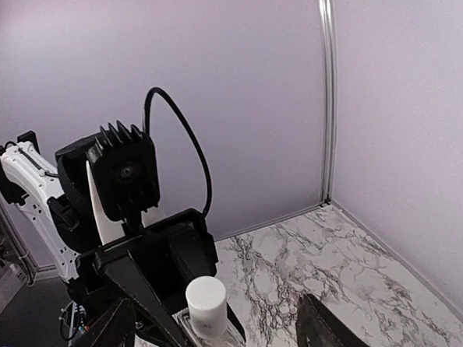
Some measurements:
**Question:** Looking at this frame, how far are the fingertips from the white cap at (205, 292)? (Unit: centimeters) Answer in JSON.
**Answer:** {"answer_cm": 1}

